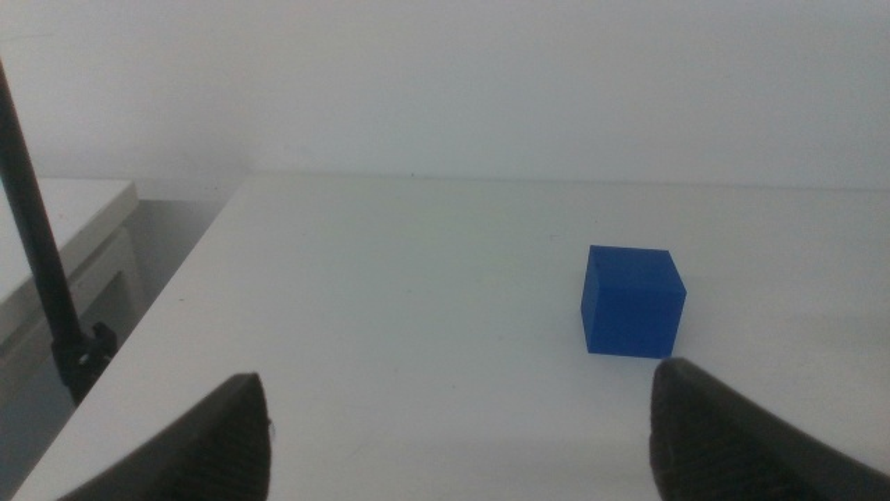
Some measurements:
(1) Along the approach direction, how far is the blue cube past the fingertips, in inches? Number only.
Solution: 9.1
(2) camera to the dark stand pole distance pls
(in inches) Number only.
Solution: 16.5
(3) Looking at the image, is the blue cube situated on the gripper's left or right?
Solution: right
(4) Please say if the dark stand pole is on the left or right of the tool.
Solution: left
